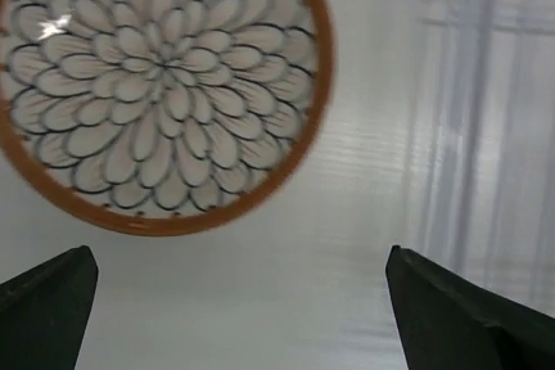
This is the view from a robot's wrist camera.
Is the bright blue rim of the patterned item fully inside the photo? The rim is brown rather than bright blue, and it is cut off by the edge of the photo.
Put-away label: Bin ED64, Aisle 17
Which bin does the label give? Bin ED64
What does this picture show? A round item with a brown rim and a petal pattern lies on a pale surface, with something clear on the right and two dark gripper fingers at the bottom.
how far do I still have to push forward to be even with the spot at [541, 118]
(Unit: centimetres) 16cm
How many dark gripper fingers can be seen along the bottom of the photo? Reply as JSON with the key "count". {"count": 2}
